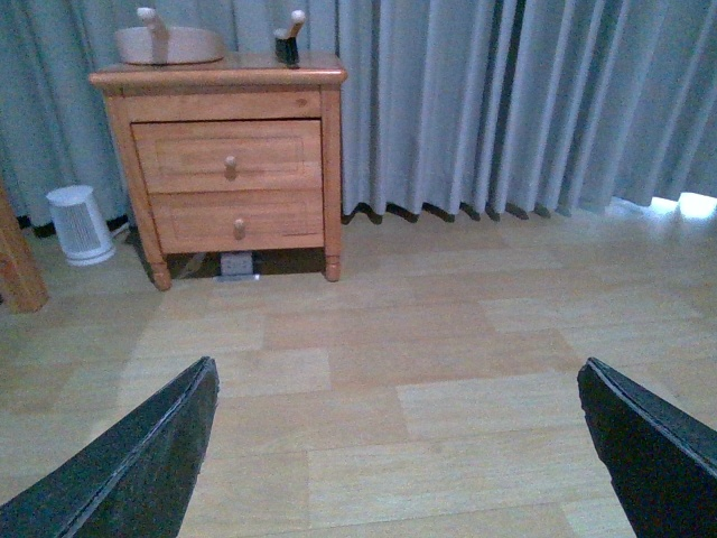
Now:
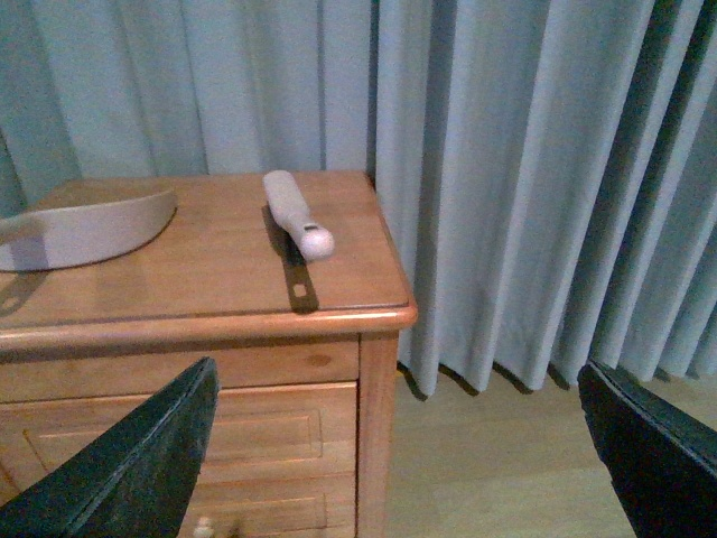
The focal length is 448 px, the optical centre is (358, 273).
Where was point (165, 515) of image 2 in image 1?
on the gripper
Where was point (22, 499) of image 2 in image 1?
on the gripper
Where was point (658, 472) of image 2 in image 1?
on the gripper
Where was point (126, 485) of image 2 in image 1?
on the gripper
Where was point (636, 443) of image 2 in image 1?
on the gripper
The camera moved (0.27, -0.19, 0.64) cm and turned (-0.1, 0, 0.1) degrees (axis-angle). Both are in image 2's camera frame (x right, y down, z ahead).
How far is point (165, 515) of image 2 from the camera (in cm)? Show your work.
Match in image 1: it moves with the camera, so can't triangulate
Depth by eye ≈ 8.0 cm
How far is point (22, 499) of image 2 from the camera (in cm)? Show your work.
Match in image 1: it moves with the camera, so can't triangulate
Depth by eye ≈ 6.2 cm
